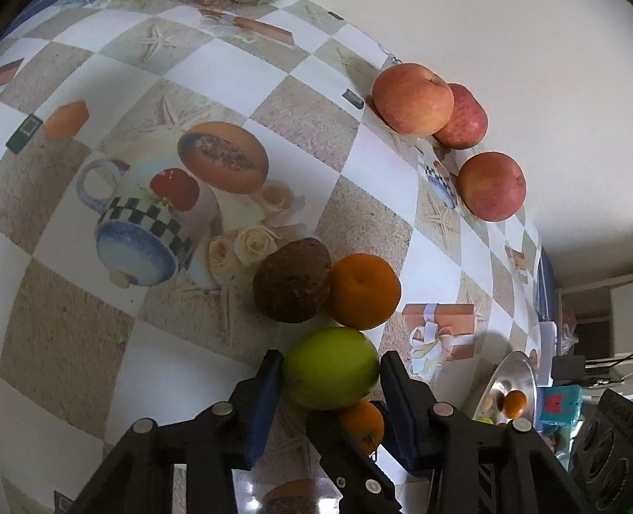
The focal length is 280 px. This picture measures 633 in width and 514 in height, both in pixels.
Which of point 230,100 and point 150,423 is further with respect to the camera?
point 230,100

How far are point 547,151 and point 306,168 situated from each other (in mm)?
399

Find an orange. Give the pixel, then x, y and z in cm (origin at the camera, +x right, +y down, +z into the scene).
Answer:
(364, 291), at (2.2, 1.6, 12.4)

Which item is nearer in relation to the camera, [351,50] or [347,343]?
[347,343]

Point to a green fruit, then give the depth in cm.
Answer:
[331, 368], 10.0 cm

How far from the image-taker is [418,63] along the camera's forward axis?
0.27 meters

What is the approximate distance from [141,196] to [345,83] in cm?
18.8

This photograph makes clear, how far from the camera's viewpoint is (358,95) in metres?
0.21

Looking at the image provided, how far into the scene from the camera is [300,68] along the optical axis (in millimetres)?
180

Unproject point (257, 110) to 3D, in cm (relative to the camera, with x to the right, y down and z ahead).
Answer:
(-3.6, -9.0, 14.9)

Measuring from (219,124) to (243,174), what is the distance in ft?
0.12

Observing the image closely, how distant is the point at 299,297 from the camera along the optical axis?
0.11 metres

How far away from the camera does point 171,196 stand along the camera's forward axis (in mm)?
117

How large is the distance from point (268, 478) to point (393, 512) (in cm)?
7.4

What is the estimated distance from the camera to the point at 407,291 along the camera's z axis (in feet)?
0.58

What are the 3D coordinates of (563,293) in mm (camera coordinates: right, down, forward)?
(632, 74, 488)

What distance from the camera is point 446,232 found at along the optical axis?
21.4 centimetres

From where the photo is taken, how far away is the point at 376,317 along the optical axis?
12.7 cm

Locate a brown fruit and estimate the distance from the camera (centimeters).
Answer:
(292, 280), 11.0 centimeters

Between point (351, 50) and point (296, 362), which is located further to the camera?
point (351, 50)
